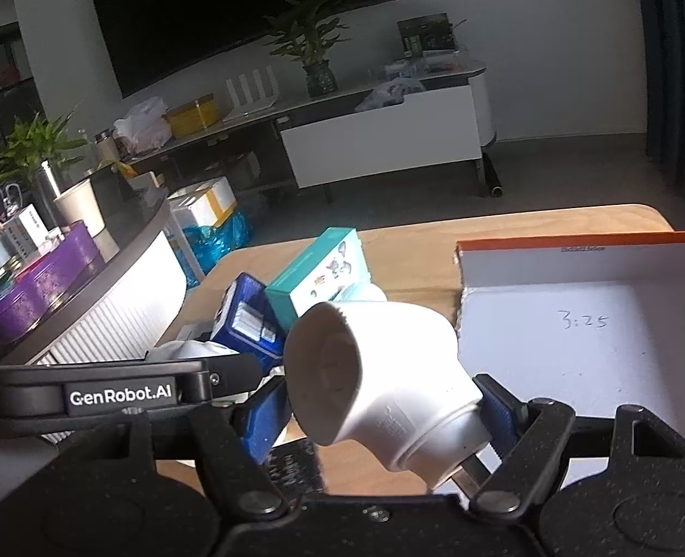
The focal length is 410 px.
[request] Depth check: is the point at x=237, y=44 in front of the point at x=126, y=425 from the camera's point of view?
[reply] no
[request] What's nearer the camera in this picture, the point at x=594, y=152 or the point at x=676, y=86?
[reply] point at x=676, y=86
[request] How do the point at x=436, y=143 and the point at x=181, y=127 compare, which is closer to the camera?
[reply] point at x=436, y=143
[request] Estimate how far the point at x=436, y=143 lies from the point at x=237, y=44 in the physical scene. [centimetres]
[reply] 90.8
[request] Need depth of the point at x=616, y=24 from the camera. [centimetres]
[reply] 101.0
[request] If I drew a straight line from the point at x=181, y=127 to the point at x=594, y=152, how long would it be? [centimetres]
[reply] 163.9
